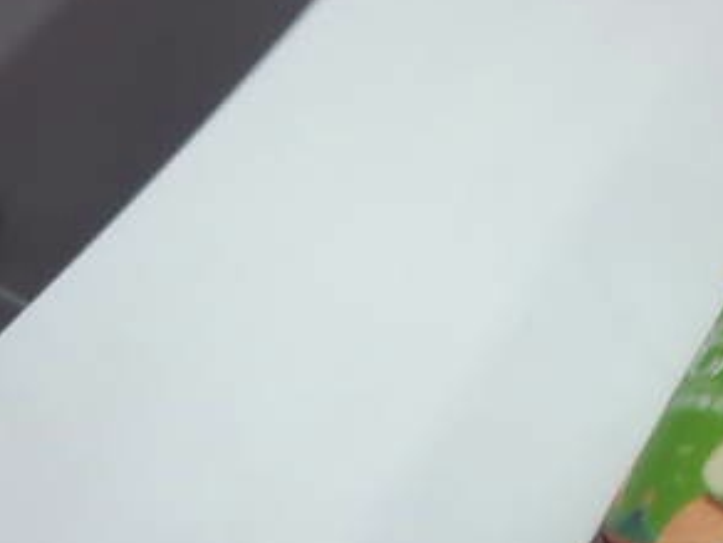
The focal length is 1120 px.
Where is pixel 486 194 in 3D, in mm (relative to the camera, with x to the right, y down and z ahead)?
(45, -28, 403)

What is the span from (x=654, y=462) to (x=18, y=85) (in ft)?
2.105

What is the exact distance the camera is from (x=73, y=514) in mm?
387

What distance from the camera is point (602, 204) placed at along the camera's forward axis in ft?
1.285

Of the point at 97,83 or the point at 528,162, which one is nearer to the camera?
the point at 528,162

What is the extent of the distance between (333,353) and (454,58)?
127 mm

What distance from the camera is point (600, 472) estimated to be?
353 millimetres

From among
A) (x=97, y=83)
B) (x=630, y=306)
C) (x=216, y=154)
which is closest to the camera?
(x=630, y=306)

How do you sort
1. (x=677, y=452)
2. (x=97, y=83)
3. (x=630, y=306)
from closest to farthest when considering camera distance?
1. (x=677, y=452)
2. (x=630, y=306)
3. (x=97, y=83)

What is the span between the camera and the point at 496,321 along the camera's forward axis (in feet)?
1.254

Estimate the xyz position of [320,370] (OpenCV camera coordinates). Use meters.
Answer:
(-0.014, 0.034, 0.389)

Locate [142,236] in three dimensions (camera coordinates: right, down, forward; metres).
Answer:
(-0.083, -0.013, 0.428)

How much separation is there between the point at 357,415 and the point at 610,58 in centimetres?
16.3

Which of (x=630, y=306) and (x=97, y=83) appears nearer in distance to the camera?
(x=630, y=306)

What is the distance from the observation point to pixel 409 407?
0.376m

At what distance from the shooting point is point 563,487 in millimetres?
354

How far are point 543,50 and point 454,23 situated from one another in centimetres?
3.8

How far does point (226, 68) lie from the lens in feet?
3.256

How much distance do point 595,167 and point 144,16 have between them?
565 millimetres

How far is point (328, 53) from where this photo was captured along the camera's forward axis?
17.53 inches

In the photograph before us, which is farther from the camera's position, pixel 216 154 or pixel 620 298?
pixel 216 154

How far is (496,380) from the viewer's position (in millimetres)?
373

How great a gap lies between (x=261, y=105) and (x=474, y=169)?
0.092 metres
